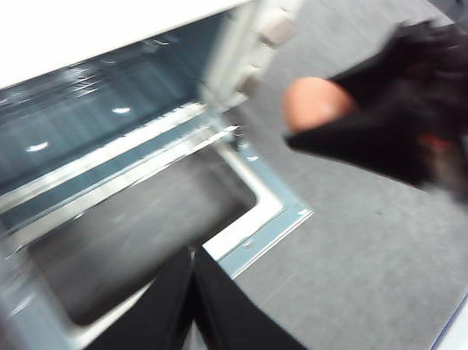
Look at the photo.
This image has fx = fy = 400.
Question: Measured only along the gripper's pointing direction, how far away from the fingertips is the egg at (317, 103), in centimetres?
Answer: About 13 centimeters

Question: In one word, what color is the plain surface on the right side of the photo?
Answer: Gray

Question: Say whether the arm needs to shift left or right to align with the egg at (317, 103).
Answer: Right

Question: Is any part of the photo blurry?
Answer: Yes, parts of the photo are blurry.

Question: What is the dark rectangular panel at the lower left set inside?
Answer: The dark rectangular panel is set inside a pale frame.

